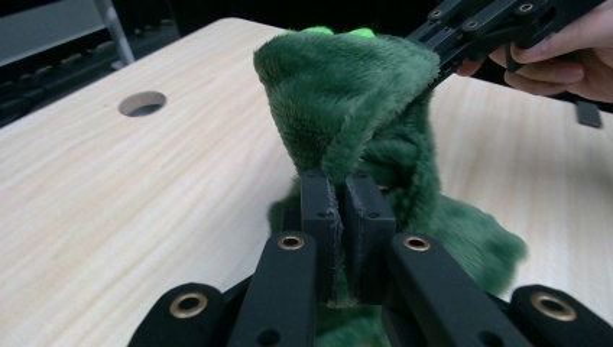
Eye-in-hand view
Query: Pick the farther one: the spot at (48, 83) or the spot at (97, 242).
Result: The spot at (48, 83).
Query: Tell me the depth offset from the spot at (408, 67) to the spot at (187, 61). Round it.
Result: 0.29 metres.
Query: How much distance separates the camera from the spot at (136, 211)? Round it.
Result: 0.24 metres.
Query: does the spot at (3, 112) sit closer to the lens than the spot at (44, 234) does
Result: No.
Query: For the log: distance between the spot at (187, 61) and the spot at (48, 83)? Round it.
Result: 1.68 metres.
